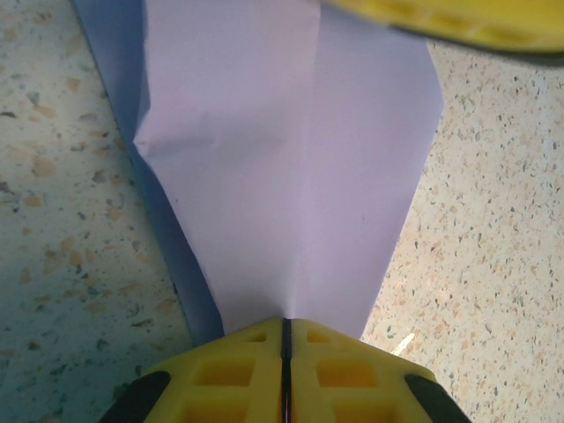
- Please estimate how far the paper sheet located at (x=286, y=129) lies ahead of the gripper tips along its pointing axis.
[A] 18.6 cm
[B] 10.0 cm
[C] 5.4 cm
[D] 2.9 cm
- [D] 2.9 cm
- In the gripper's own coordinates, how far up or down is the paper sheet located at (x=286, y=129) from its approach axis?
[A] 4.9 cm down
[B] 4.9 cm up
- [B] 4.9 cm up
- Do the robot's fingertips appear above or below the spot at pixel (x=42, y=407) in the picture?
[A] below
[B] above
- [B] above
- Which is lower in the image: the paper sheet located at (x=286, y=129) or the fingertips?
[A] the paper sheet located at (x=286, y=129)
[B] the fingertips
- [B] the fingertips
